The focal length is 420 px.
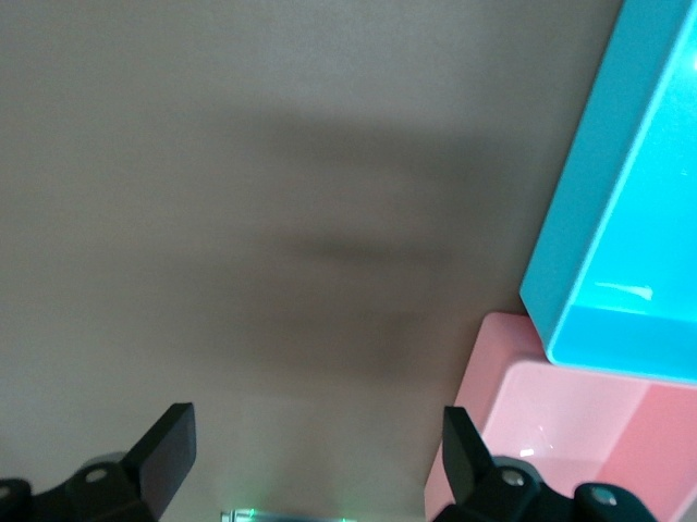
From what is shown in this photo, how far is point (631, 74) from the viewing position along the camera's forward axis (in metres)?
0.305

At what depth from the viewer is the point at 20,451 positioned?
1.779ft

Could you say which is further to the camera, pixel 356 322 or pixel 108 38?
pixel 356 322

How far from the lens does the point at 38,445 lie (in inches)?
21.18

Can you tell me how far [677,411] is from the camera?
0.454 m

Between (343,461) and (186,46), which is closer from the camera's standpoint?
(186,46)

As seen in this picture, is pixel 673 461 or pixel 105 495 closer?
pixel 105 495

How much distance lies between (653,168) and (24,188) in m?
0.595

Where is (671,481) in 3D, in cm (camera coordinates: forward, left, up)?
(45.3, -34.6, -23.7)

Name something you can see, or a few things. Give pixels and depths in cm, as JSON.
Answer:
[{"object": "blue bin", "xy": [588, 218], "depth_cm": 33.0}, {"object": "pink bin", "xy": [513, 402], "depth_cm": 50.2}]

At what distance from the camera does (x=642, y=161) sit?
0.387 metres

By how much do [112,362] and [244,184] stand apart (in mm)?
272

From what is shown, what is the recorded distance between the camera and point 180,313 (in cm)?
45.6

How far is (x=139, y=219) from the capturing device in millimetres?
412

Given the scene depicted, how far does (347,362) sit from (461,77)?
0.316 meters

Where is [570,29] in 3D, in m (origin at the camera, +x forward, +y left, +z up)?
(0.343, -0.180, 0.192)

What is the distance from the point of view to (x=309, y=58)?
1.156ft

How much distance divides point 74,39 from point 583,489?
0.447 m
